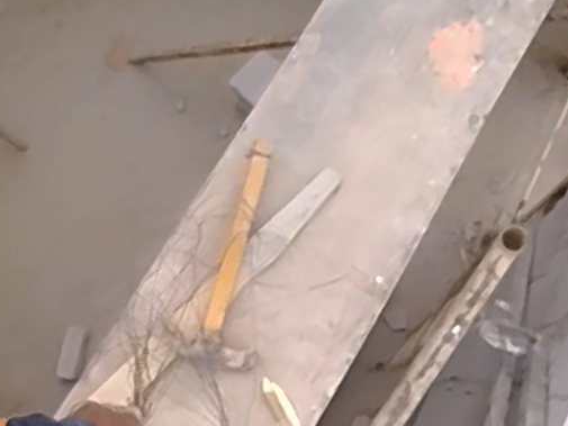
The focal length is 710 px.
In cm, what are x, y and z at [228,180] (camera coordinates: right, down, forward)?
(-7.6, -4.6, 100.9)

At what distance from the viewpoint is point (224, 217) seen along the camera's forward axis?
983 mm

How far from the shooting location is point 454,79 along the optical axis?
1049mm

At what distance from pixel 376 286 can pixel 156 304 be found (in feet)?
0.958

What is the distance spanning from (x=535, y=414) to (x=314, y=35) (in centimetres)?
72.0

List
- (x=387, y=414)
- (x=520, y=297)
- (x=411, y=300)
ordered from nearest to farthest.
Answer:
(x=387, y=414) < (x=520, y=297) < (x=411, y=300)

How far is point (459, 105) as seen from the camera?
1.039 m

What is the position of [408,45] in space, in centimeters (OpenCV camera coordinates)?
(19.0, -25.6, 107.6)

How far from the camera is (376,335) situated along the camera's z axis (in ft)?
9.492

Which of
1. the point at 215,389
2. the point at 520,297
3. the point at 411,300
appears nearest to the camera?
the point at 215,389

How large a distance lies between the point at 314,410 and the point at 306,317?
4.88 inches

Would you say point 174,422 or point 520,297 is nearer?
point 174,422

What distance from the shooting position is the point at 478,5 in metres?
1.084

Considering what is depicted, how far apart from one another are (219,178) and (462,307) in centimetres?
41.0

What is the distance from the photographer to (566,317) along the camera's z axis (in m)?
1.389

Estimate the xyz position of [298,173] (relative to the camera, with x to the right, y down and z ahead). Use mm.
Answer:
(21, -56, 1025)

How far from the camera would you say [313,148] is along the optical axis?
103.9 centimetres

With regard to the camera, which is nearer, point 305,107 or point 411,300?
point 305,107

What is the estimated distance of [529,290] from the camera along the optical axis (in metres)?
1.844

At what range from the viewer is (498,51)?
3.457ft

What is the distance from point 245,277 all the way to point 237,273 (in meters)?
0.012

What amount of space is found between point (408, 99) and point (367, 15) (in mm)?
153
